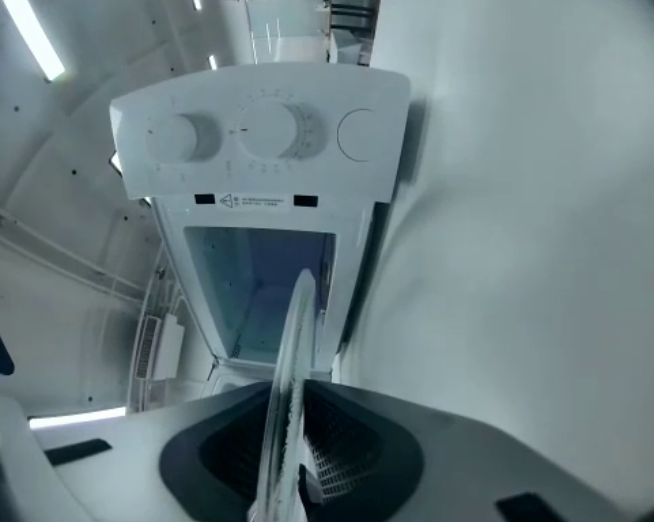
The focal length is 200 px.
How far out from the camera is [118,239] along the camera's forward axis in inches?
74.90

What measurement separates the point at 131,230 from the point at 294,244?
3.100 metres

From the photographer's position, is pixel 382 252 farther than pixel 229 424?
Yes

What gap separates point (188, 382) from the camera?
7.858 feet

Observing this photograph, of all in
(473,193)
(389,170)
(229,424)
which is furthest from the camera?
(389,170)

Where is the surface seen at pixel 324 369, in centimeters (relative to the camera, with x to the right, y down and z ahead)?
(-0.1, 20.0, 35.0)

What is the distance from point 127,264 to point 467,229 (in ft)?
11.118

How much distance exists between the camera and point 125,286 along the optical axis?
1967mm

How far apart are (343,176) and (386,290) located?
0.364 feet

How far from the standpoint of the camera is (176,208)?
18.0cm

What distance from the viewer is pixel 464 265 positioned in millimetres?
95

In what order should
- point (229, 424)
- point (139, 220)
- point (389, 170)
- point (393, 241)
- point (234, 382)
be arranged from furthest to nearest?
point (139, 220) → point (234, 382) → point (393, 241) → point (389, 170) → point (229, 424)

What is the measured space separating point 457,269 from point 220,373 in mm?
400

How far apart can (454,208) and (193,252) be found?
0.254 meters

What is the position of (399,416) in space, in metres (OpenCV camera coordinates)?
(0.029, 0.057, 0.063)

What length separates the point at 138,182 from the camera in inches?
5.23

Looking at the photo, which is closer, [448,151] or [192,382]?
[448,151]

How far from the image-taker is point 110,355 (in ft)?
5.162

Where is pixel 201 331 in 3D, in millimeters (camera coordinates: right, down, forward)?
(-207, 114, 288)

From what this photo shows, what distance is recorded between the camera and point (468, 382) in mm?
75

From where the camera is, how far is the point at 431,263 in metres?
0.125

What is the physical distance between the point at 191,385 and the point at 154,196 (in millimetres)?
3558

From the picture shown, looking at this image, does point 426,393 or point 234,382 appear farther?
point 234,382
